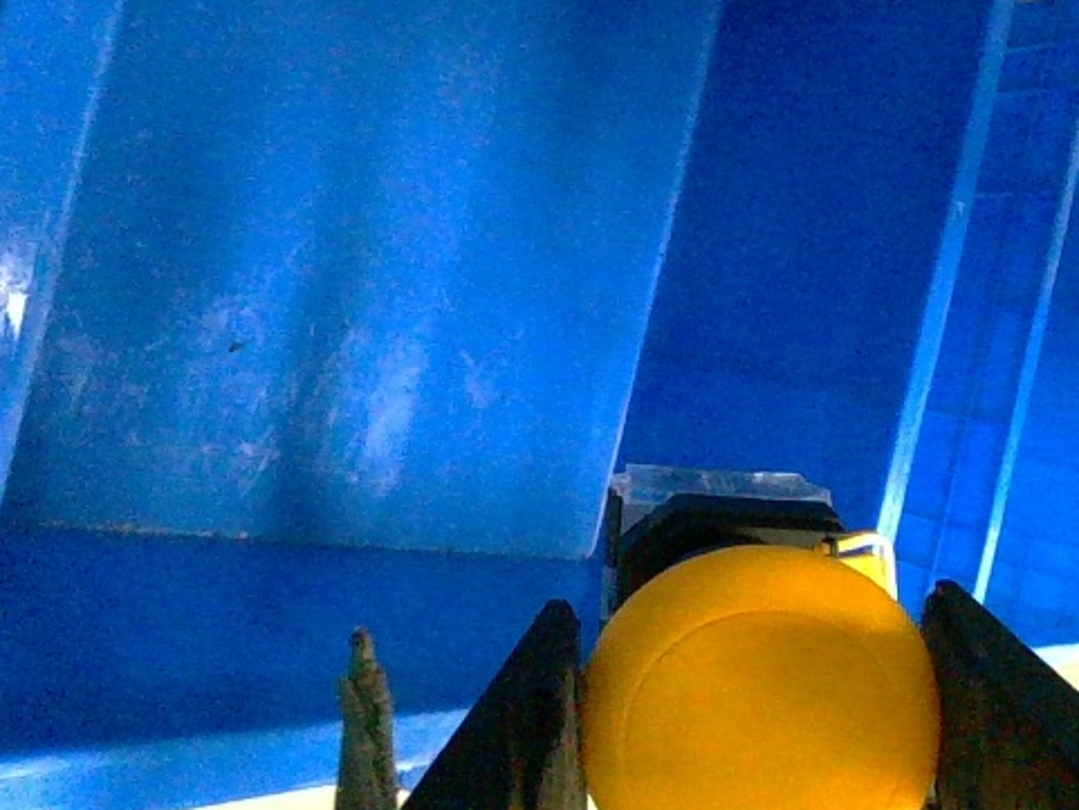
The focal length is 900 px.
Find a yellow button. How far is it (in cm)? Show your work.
Pixel: (759, 712)
Edge pixels: (584, 723), (938, 723)
Size in the image = 938 - 584 = 354 px
Physical size ≈ 3.4 cm
Distance = focal length · physical size / size in the image = 900 · 3.4 / 354 = 8.6 cm
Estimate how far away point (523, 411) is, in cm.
45.4
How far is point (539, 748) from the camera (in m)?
0.077
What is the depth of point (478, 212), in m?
0.422
